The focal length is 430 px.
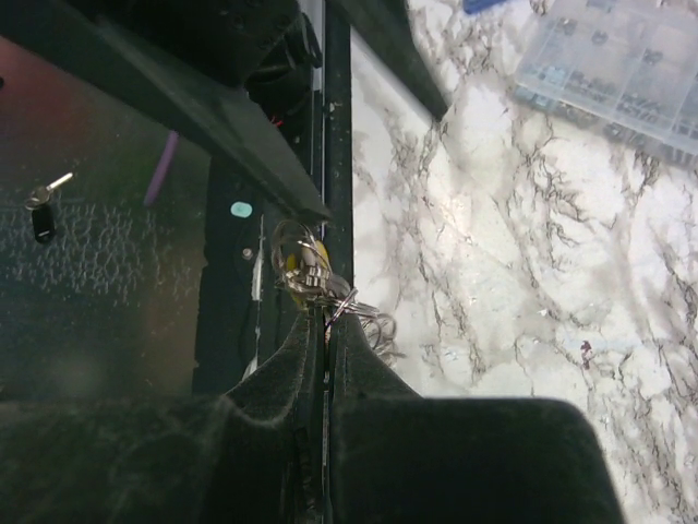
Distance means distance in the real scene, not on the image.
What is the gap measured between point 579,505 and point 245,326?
0.408m

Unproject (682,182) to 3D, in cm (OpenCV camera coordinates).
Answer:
(32.4, -8.1, 41.5)

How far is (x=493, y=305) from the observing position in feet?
1.311

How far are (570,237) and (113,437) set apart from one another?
44.5 centimetres

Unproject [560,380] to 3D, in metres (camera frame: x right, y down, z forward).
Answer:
(0.183, 0.102, 0.374)

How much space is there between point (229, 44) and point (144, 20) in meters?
0.035

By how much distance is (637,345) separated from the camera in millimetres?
376

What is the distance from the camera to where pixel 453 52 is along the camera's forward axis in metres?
0.487

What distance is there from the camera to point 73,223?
471 mm

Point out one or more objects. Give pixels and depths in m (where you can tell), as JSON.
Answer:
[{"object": "keyring", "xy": [365, 317]}, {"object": "dark-headed key", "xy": [41, 213], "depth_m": 0.478}]

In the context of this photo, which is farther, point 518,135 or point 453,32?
point 453,32

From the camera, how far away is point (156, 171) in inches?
18.82

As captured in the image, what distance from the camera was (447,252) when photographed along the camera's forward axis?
41.9 cm

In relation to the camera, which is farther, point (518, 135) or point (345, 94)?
point (345, 94)

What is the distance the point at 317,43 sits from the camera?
509 millimetres

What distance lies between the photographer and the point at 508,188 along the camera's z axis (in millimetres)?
432

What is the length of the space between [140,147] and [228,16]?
39.8cm

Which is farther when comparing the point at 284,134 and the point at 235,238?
the point at 284,134
